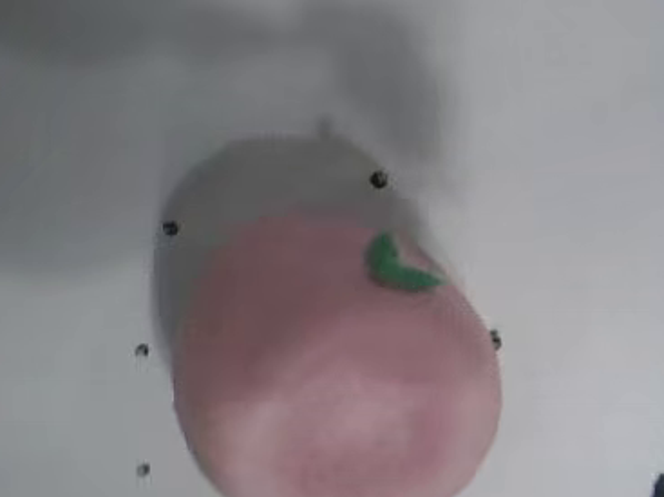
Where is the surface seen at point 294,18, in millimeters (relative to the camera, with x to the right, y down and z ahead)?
(-8, -50, 207)

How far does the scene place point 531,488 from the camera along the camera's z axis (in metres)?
0.217

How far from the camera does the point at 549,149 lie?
209 millimetres

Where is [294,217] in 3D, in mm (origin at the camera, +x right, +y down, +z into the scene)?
(-8, -7, 201)

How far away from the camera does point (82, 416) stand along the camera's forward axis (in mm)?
216

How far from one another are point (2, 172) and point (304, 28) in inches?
2.97

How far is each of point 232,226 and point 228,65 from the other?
0.036 m

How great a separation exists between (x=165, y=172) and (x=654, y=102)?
109 millimetres

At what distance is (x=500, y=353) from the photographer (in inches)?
8.41

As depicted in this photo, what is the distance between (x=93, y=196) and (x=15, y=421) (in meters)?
0.057

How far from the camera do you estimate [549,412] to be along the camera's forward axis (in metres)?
0.215

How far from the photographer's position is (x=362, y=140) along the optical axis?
209mm

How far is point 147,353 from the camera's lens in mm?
215

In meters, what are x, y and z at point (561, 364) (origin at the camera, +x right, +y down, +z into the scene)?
(0.053, 0.027, 0.214)

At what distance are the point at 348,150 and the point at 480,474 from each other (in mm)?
82

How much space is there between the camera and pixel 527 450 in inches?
8.51

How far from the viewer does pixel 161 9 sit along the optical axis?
0.679 ft
